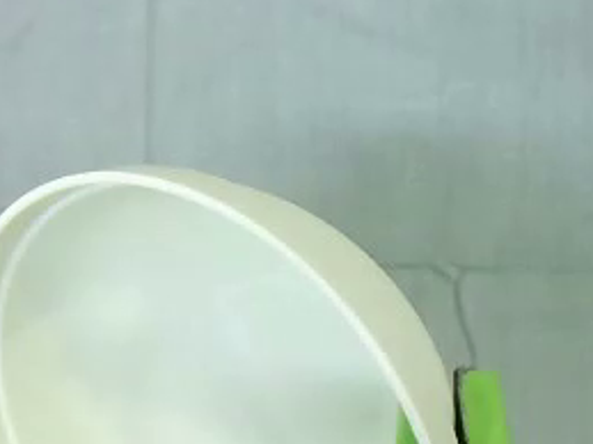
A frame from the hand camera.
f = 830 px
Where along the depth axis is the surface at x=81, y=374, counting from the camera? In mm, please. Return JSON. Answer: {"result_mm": 180}
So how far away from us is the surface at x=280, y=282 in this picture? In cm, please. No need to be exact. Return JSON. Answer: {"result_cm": 16}
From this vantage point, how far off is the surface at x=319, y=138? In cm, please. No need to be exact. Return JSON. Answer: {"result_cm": 26}
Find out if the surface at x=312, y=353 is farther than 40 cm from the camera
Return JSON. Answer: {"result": false}
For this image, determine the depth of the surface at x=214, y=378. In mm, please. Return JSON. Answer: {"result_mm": 176}
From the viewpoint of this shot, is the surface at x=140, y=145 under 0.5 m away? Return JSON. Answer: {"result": true}
